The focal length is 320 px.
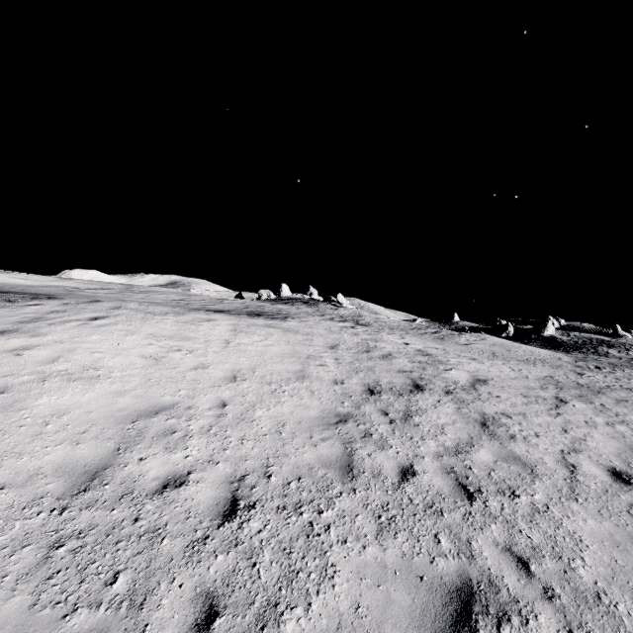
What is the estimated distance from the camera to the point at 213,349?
33.7 ft

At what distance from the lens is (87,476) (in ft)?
15.4

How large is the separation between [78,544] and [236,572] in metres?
1.91

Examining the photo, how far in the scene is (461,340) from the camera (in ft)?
92.6

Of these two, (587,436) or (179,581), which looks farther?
(587,436)

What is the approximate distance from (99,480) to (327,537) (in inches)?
135

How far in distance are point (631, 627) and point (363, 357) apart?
1011 cm

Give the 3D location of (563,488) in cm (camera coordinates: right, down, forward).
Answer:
(488, 339, 625)

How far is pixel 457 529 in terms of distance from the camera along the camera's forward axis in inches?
189

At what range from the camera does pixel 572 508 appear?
5.66m

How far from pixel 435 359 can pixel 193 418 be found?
519 inches

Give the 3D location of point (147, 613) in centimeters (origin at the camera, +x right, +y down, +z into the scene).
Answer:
(-169, 298, 317)

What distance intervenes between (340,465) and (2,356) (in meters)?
7.94

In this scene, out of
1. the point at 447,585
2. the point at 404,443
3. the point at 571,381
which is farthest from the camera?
the point at 571,381

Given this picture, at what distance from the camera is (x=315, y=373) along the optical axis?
1014 cm

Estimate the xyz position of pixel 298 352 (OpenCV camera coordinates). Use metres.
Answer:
(-0.68, 1.34, 11.74)

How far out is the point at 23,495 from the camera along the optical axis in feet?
13.9

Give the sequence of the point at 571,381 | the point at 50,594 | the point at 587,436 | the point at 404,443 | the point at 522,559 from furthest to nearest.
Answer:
the point at 571,381 > the point at 587,436 > the point at 404,443 > the point at 522,559 > the point at 50,594

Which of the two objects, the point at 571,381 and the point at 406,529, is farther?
the point at 571,381

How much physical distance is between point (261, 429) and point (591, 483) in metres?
6.96

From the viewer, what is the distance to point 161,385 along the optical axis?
24.5 feet

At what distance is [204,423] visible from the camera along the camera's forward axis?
641cm

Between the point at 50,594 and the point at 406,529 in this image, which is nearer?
the point at 50,594
